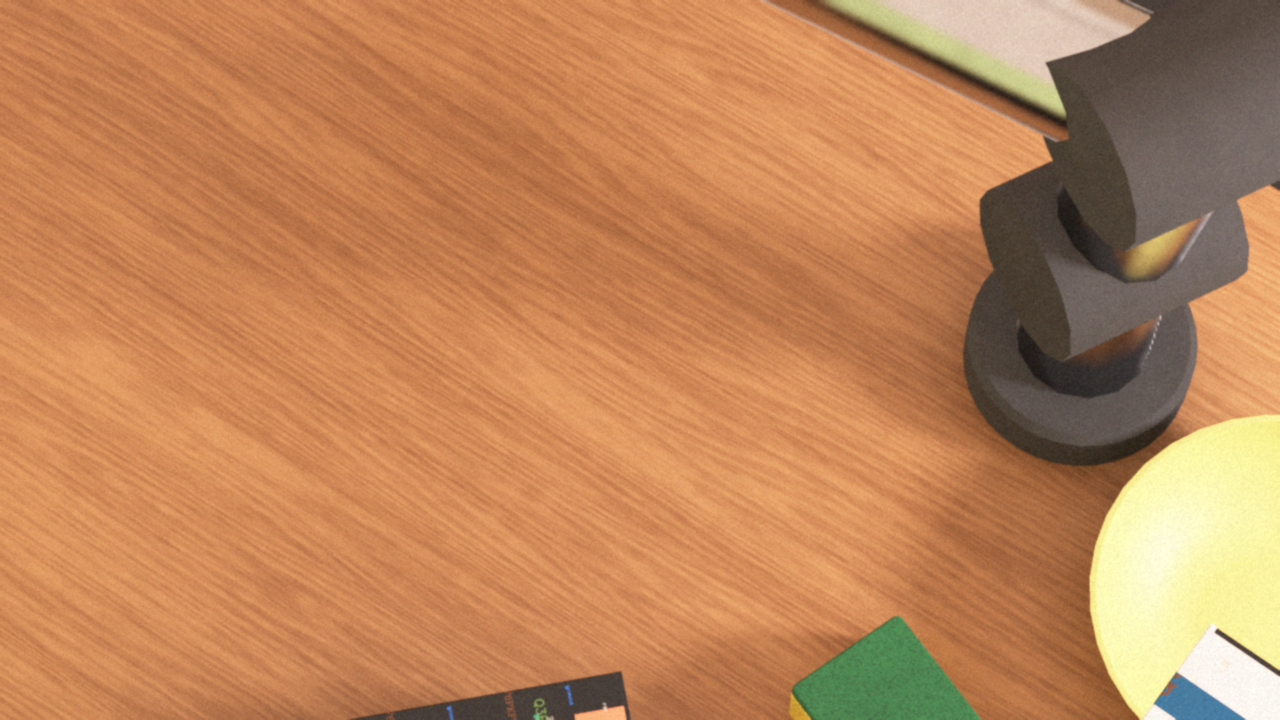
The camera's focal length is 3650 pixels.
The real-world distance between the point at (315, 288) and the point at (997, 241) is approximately 0.36 m.
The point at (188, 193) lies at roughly 1.88 m from the camera.
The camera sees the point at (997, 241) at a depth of 1.71 m.
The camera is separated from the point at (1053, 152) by 1.57 m.
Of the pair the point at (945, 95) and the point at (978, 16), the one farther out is the point at (945, 95).
